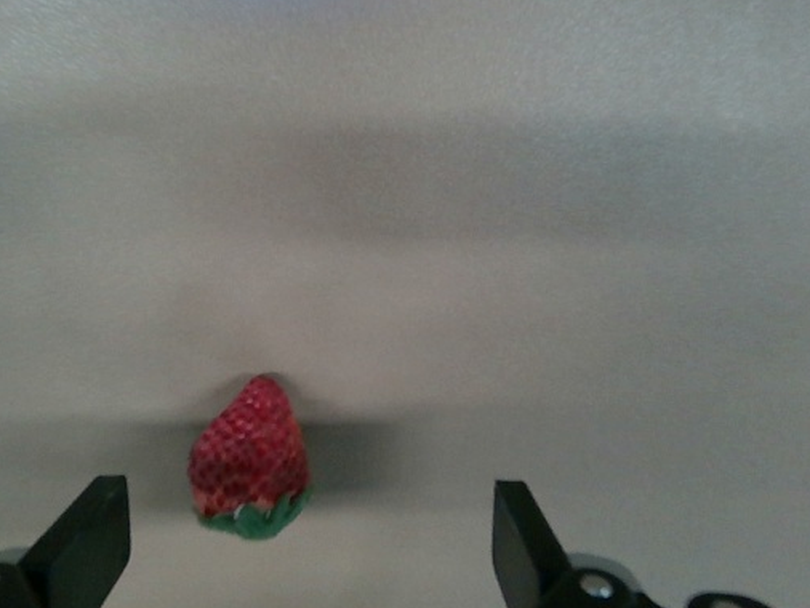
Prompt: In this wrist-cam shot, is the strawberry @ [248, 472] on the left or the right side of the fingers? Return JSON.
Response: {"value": "left"}

